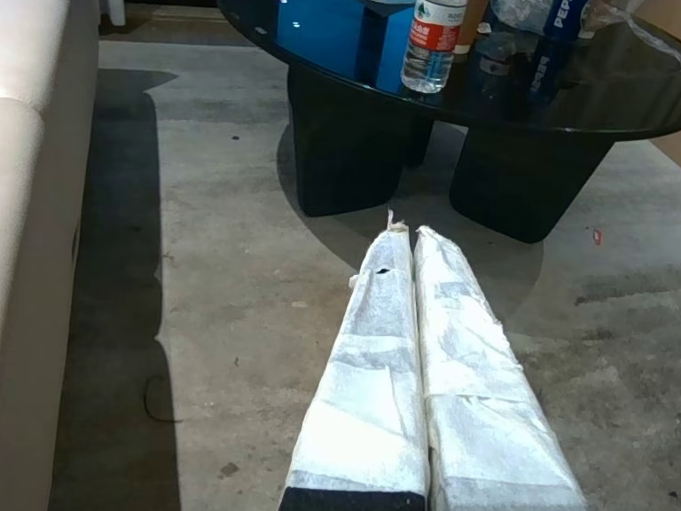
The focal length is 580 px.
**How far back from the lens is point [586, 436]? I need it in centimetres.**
Approximately 93 centimetres

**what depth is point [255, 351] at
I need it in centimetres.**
Approximately 97 centimetres

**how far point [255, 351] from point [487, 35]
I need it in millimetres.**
Approximately 695 millimetres

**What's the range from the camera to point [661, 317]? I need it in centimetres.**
Approximately 119 centimetres

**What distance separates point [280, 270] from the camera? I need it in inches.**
Approximately 45 inches

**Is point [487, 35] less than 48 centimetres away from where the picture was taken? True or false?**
False

